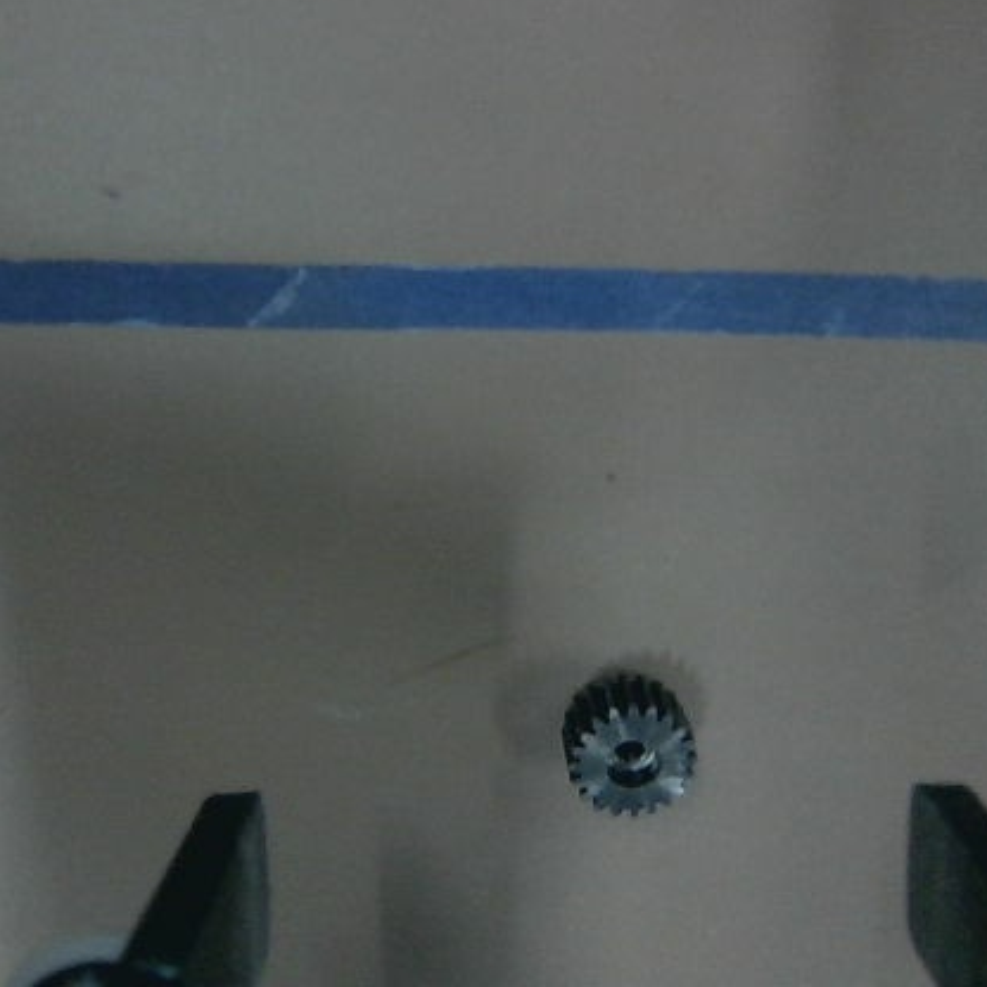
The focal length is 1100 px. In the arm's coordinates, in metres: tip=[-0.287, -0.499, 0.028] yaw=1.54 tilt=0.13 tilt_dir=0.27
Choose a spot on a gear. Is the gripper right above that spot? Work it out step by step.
Gear: at (627, 739)
Going straight down, the gripper lands at: (563, 723)
Offset right in the picture ≈ 0.011 m
Offset up in the picture ≈ -0.002 m
Picture right, in the arm's axes = (cos(yaw), sin(yaw)) = (cos(1.54), sin(1.54)) = (0.031, 1.000)
Picture up, in the arm's axes = (-sin(yaw), cos(yaw)) = (-1.000, 0.031)
Move = offset right × picture right + offset up × picture up = 0.011 × (0.031, 1.000) + (-0.002) × (-1.000, 0.031) = (0.002, 0.011) m
Goal = tip + move = (-0.287, -0.499) + (0.002, 0.011) = (-0.285, -0.488) m
Distance to move = √(0.002² + 0.011²) = 0.011 m
Lined up (within 0.02 m)? 0.011 < 0.02, so yes
